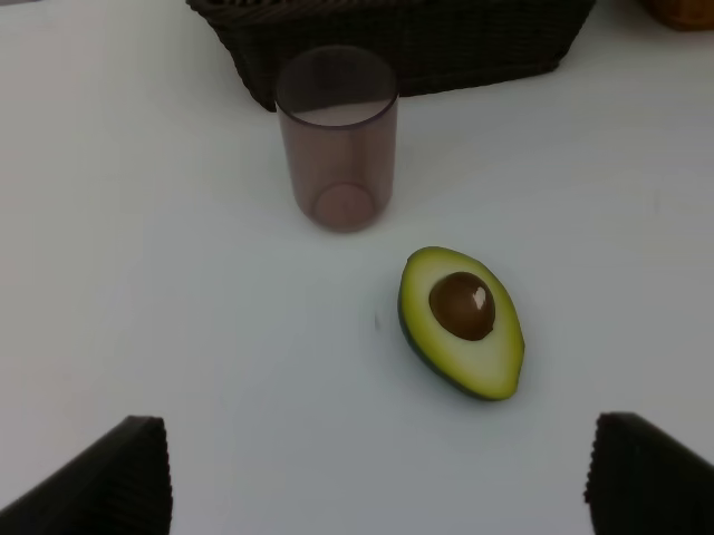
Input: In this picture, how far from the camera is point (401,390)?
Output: 383 mm
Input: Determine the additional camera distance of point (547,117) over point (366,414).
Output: 139 mm
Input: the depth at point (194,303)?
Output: 414 mm
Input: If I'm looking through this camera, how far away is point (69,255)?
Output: 433 mm
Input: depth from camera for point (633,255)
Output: 439 mm
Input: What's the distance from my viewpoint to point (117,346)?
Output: 397 mm
